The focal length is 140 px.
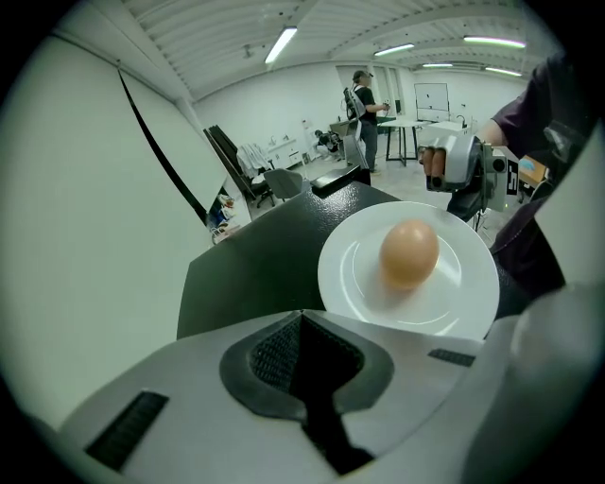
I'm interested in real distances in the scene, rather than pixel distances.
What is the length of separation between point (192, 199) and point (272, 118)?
326.6 centimetres

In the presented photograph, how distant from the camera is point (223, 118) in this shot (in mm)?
2487

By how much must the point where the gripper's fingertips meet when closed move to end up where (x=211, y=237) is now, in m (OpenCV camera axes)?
(-0.855, -0.089, 1.108)

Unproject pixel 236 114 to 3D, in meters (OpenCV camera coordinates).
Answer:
(-1.527, -3.022, 2.556)

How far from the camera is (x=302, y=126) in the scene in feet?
10.750

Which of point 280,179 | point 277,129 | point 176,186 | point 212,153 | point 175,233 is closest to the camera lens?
point 175,233

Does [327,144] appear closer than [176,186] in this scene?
No

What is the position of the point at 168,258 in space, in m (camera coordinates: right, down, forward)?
(-0.676, 0.087, 0.572)

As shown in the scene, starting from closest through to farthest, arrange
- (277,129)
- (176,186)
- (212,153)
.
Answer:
(176,186) < (212,153) < (277,129)

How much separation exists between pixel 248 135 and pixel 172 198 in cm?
313.8

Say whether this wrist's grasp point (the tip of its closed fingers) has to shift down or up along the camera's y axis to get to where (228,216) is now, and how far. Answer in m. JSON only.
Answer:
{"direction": "up", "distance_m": 0.431}

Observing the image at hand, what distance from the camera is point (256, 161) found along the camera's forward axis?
250.9 centimetres

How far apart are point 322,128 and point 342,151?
4.013 ft

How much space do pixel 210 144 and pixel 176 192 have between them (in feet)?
6.754

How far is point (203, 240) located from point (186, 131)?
6.401 feet

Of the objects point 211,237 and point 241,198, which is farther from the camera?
point 241,198

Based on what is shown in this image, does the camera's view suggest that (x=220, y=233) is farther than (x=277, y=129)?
No

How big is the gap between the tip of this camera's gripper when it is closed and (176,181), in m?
1.528

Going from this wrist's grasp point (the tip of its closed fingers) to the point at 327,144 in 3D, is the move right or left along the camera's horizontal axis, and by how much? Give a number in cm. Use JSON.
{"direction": "right", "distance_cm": 66.3}

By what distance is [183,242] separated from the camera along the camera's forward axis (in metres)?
0.769

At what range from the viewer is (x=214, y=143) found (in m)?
2.215

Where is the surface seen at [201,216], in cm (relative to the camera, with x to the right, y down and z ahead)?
(-102.9, -25.5, 129.8)

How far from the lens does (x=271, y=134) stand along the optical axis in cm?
314.6

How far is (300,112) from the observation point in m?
3.034

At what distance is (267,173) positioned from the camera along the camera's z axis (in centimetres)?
144.0

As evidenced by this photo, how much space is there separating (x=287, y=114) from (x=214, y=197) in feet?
10.423

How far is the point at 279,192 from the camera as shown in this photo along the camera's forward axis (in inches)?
65.67
